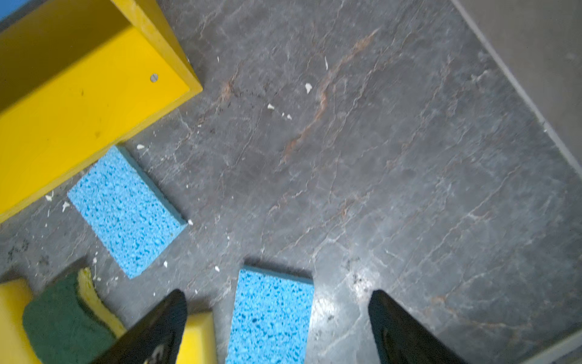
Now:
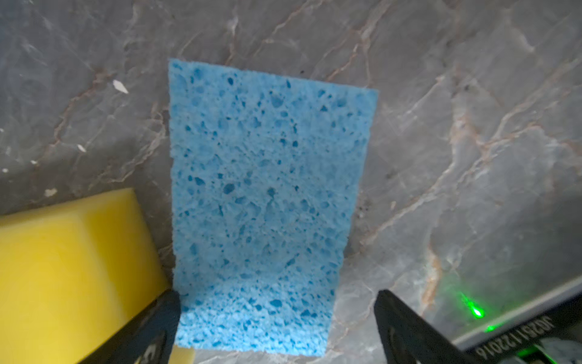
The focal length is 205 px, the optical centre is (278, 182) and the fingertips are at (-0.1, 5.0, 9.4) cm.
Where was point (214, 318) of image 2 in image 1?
out of view
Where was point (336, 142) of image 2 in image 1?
[299, 304]
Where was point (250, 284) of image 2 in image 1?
out of view
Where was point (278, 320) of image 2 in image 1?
out of view
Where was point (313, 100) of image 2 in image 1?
[289, 288]
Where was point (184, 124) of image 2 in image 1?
[241, 292]
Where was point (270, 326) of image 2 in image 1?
out of view
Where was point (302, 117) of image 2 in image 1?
[285, 294]
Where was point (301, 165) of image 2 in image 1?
[284, 313]
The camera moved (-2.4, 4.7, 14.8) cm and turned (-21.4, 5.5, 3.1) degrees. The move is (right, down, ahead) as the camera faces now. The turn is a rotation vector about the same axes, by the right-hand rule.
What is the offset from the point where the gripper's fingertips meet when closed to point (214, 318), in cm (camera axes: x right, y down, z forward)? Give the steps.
Match in image 1: out of view, so can't triangulate
Estimated depth ≈ 9.3 cm
Right of the camera ≈ -2.9 cm
Down from the camera ≈ 5.8 cm
From the fingertips = (right, down, depth) - fingertips = (-2.9, 5.8, 9.3) - (-0.1, 5.0, 9.4) = (-2.8, 0.8, -0.1) cm
Would the fingertips close on that exact spot? maybe
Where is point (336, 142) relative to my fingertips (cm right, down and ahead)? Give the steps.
Match in image 1: (299, 304)
Lens distortion: small, but non-square pixels can throw off triangulation
Estimated depth ≈ 7.8 cm
Right of the camera = (x - centre x) · depth / focal length = (336 - 278) · 7.8 / 205 = 2.2 cm
Down from the camera = (y - centre y) · depth / focal length = (142 - 182) · 7.8 / 205 = -1.5 cm
From the fingertips = (right, down, depth) - fingertips = (2.2, -1.5, 7.8) - (-0.1, 5.0, 9.4) = (2.3, -6.5, -1.6) cm
Would the fingertips close on that exact spot? no
